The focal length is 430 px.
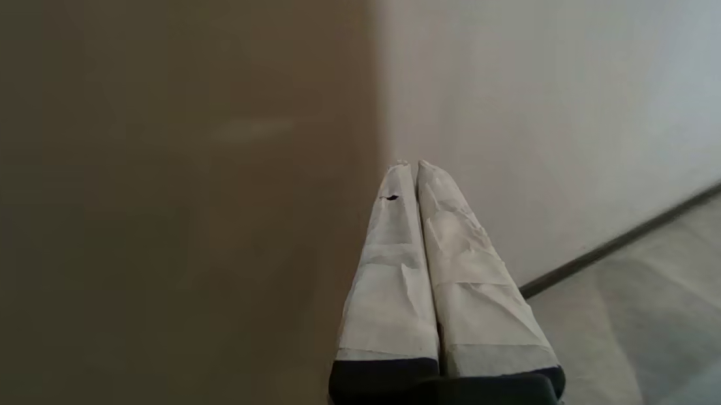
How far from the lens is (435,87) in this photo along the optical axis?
0.39 m

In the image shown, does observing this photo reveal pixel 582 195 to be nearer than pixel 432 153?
No

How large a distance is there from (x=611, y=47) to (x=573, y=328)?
0.55 metres

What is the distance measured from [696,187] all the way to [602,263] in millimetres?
285

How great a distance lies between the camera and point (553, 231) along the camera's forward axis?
716 millimetres

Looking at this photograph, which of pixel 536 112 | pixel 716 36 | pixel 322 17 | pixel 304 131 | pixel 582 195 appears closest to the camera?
pixel 322 17

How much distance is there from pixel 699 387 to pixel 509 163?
577 millimetres

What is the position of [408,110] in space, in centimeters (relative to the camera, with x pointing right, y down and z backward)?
(4.5, -8.5, -39.4)

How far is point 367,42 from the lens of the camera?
13.00 inches

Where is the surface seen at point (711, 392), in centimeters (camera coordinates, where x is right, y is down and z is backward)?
(60.0, 32.5, -70.3)

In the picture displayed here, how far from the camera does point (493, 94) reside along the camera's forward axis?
427 mm

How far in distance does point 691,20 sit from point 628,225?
0.49m

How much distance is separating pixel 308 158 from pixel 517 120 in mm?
246

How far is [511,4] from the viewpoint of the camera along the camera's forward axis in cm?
36.3

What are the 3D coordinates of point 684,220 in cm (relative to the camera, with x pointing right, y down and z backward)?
(75.4, 4.2, -95.3)

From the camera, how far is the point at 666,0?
0.45 meters

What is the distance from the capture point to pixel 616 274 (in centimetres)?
87.2

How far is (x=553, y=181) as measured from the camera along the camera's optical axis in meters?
0.60

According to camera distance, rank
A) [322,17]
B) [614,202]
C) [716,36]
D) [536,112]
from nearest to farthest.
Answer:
[322,17] < [536,112] < [716,36] < [614,202]

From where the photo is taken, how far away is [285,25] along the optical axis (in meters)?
0.30

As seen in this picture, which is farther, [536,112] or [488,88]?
[536,112]

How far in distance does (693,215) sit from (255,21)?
1.10m

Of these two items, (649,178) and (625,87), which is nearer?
(625,87)
